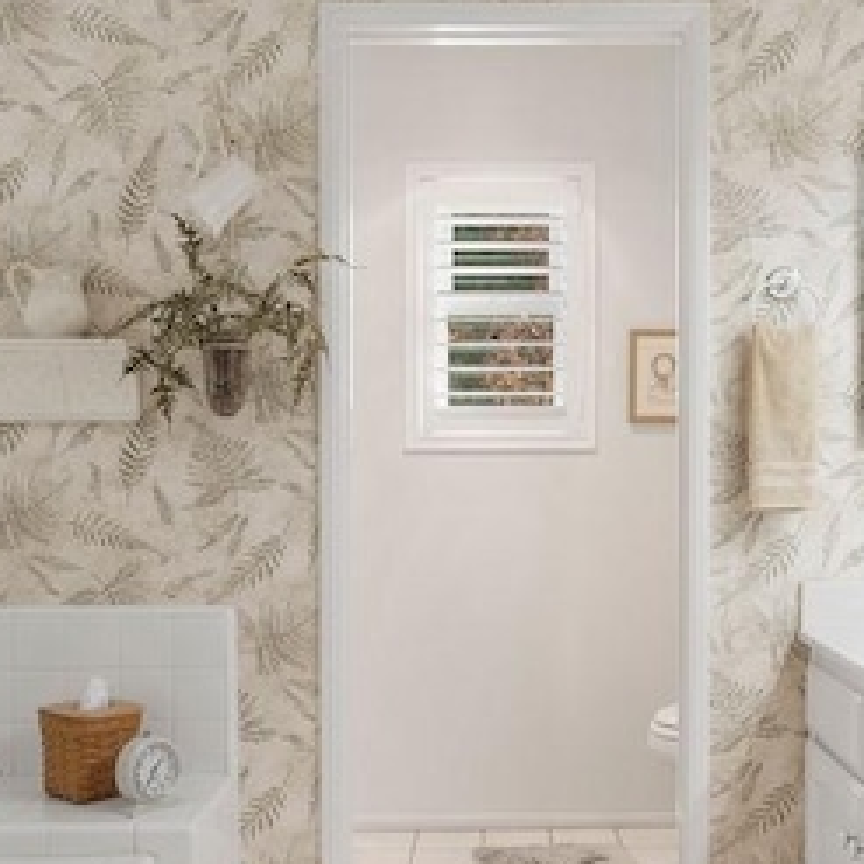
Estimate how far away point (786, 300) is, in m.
2.680
